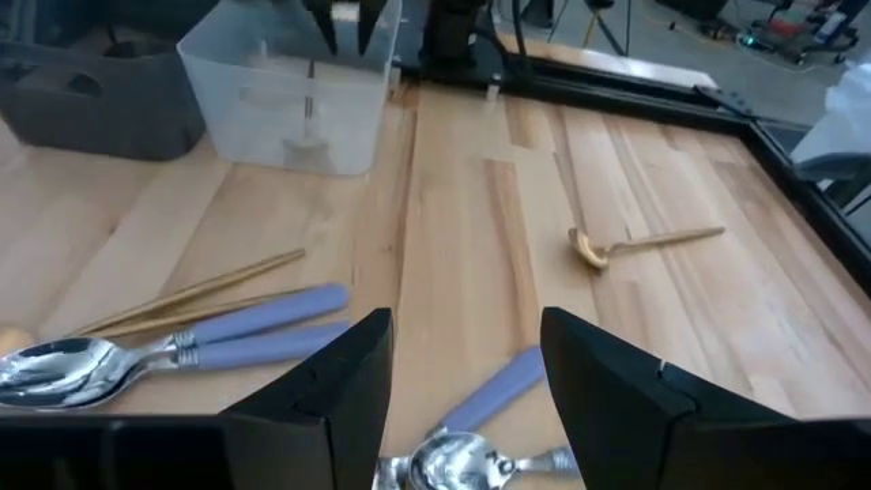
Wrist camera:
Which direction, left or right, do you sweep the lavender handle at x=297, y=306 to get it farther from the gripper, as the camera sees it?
left
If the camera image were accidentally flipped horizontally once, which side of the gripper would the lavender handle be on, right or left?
right
